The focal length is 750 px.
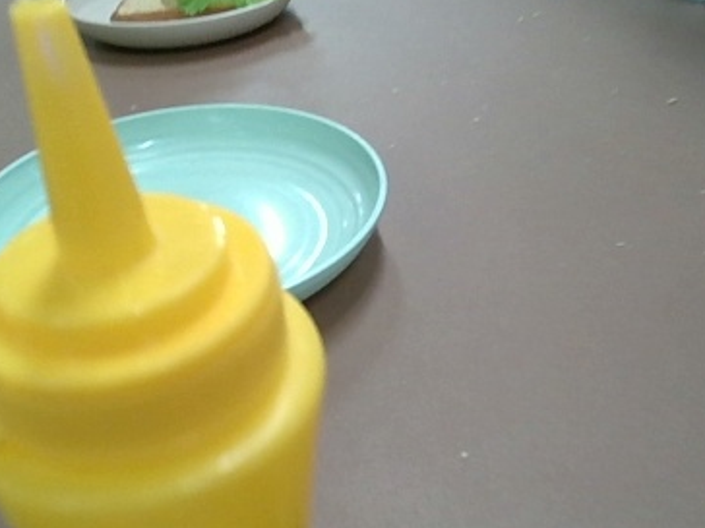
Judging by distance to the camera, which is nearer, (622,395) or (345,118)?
(622,395)

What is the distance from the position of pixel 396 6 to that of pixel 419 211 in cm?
34.0

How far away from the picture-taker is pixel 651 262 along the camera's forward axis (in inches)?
13.31

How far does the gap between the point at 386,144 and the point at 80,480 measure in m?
0.384

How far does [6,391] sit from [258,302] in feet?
0.091

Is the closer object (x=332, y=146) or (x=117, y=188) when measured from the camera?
(x=117, y=188)

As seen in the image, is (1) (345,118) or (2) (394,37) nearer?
(1) (345,118)

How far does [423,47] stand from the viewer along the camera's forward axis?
574 mm

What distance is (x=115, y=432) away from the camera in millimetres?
74

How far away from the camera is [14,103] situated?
0.526m

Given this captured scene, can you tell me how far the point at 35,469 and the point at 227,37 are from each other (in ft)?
1.851

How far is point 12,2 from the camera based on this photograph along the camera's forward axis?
2.387ft

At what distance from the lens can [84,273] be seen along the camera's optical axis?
0.249 ft

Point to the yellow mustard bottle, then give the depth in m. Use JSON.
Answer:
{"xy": [146, 472], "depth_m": 0.077}

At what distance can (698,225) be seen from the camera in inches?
14.20

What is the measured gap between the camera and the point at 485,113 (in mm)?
475

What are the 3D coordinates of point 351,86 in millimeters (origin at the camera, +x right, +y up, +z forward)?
(-1, 120, 520)

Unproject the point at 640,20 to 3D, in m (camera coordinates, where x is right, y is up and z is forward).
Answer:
(0.224, 0.190, 0.604)
